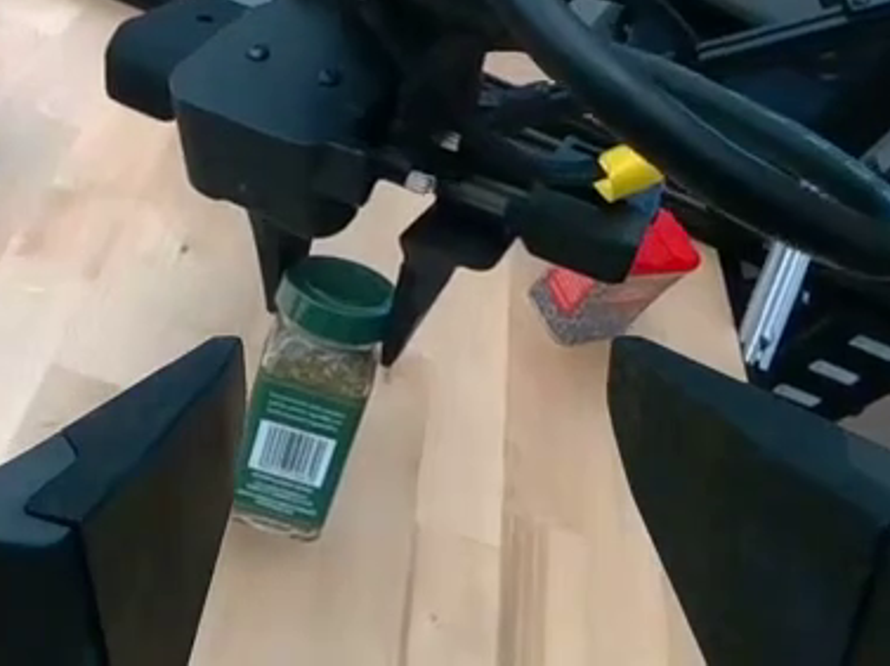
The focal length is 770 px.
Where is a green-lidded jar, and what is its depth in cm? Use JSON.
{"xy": [317, 367], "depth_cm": 27.5}
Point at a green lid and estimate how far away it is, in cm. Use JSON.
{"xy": [334, 298], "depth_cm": 27.0}
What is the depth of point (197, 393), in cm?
8.7
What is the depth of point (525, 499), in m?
0.401
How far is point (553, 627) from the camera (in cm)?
36.3
